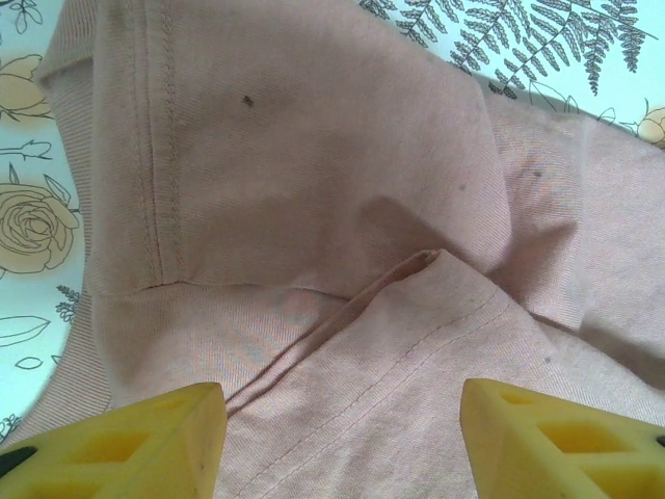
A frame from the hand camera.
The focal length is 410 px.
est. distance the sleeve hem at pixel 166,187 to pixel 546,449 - 0.099 metres.
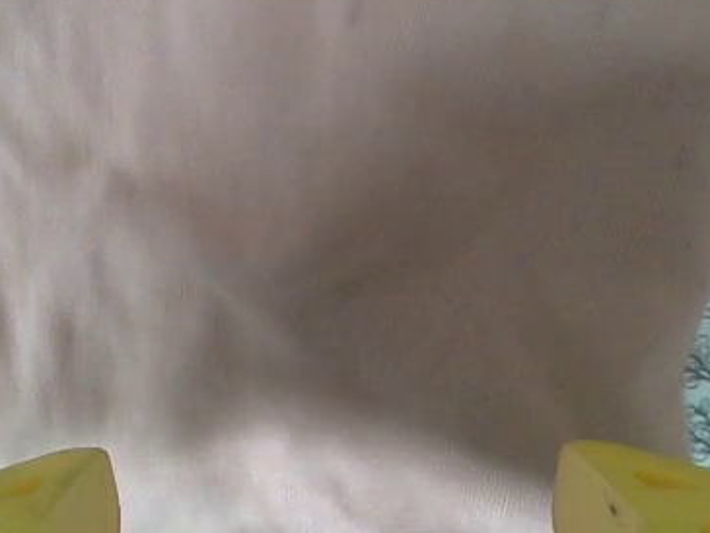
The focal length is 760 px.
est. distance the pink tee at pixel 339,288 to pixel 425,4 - 0.050 metres.
